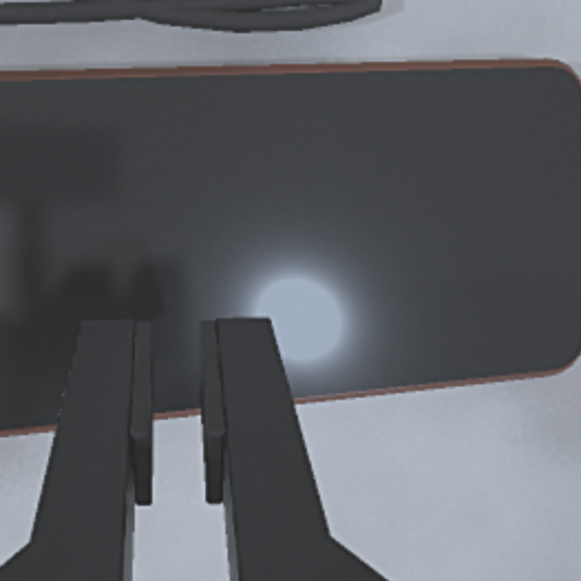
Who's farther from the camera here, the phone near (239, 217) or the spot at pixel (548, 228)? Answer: spot at pixel (548, 228)
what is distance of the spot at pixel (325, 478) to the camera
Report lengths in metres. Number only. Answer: 0.163
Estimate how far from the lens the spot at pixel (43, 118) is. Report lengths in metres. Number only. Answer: 0.122
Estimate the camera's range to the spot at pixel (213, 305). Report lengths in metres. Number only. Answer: 0.139
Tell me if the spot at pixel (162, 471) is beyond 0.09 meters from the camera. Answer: Yes
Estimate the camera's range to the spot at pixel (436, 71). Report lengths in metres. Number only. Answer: 0.146
